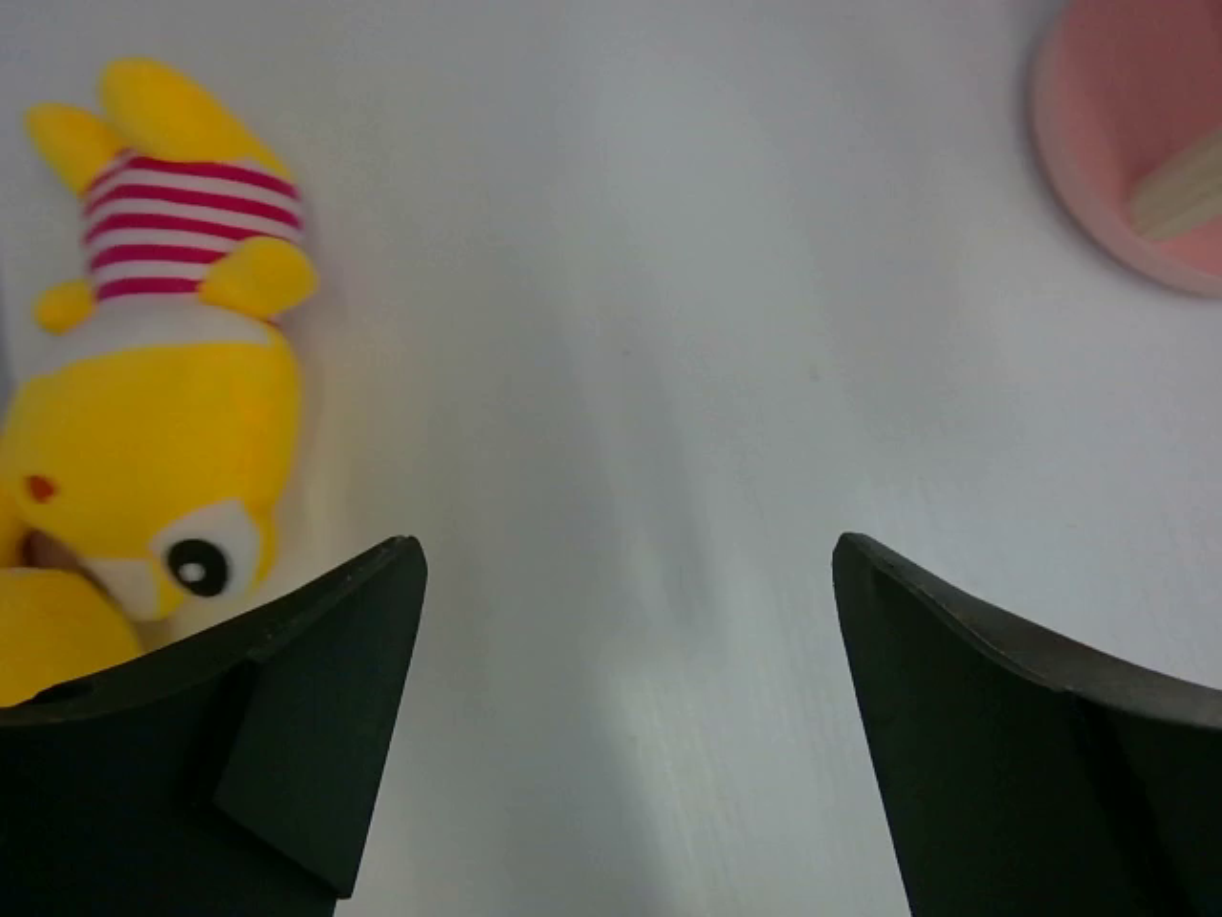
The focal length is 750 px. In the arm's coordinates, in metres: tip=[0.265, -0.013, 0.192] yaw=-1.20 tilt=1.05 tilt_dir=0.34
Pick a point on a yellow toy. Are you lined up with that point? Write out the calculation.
Yellow toy: at (146, 447)
Going straight down, the gripper lands at: (611, 578)
Error right in the picture ≈ -0.153 m
Error up in the picture ≈ 0.039 m
Picture right, in the arm's axes = (cos(yaw), sin(yaw)) = (cos(-1.20), sin(-1.20)) = (0.362, -0.932)
Picture up, in the arm's axes = (-sin(yaw), cos(yaw)) = (0.932, 0.362)
Move = error right · picture right + error up · picture up = -0.153 · (0.362, -0.932) + 0.039 · (0.932, 0.362) = (-0.019, 0.157) m
Target = tip + move = (0.265, -0.013) + (-0.019, 0.157) = (0.246, 0.144) m
Length of the move = √((-0.019)² + 0.157²) = 0.158 m
Lined up (within 0.02 m)? 0.158 ≥ 0.02, so no
